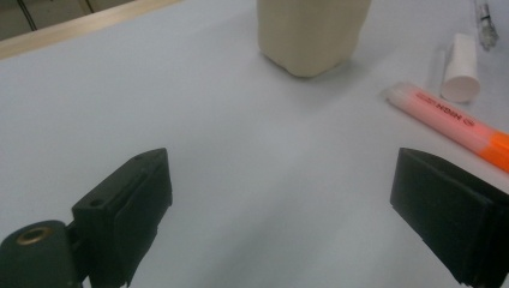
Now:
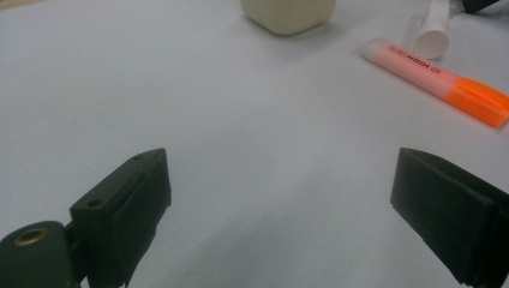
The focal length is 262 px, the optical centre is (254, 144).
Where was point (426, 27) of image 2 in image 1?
[453, 69]
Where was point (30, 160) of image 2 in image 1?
hidden
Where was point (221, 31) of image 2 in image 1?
[239, 73]
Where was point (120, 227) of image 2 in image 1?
on the gripper
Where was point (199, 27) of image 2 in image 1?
[216, 67]
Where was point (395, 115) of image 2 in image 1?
hidden
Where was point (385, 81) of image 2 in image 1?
[413, 131]
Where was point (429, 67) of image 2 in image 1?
[461, 119]
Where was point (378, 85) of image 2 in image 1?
[406, 137]
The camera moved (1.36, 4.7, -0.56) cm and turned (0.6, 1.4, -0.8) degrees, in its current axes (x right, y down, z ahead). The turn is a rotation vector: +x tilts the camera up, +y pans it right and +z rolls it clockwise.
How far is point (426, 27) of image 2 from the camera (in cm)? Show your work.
Match in image 1: (453, 69)
Lens distortion: small
Without the rotation = (453, 69) rotated by (-0.6, -1.4, 0.8) degrees = (444, 76)
Shift in y = 76 - 27 = 49 px
Pixels from centre = 76 - 144 = -68 px
Depth = (focal length * move down - pixels from centre * move ahead) / shift = (262 * 4.7 - (-68) * (-0.56)) / 49 = (1231.4 - 38.08) / 49 = 1193.32 / 49 = 24.4 cm
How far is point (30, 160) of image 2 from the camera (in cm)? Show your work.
Match in image 1: hidden, so can't triangulate
Estimated depth: about 16.4 cm
